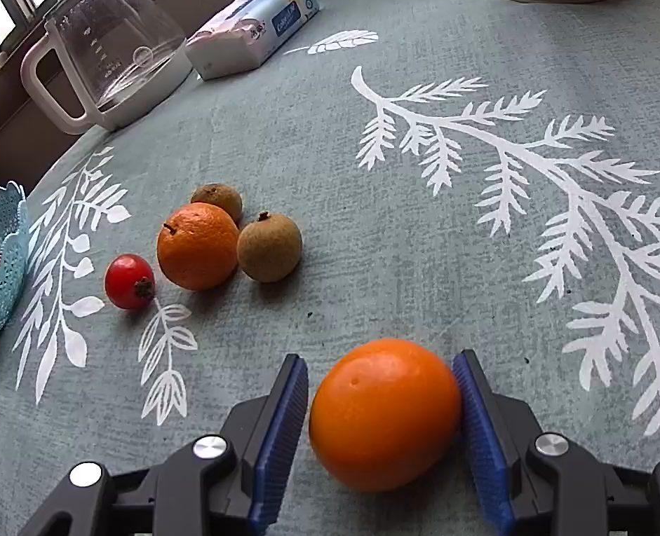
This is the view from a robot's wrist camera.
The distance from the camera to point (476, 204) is 158 millimetres.
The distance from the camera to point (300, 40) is 371 millimetres.
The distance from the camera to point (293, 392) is 107 millimetres.
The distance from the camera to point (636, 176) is 132 millimetres.
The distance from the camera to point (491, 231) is 148 millimetres.
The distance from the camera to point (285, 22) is 383 millimetres.
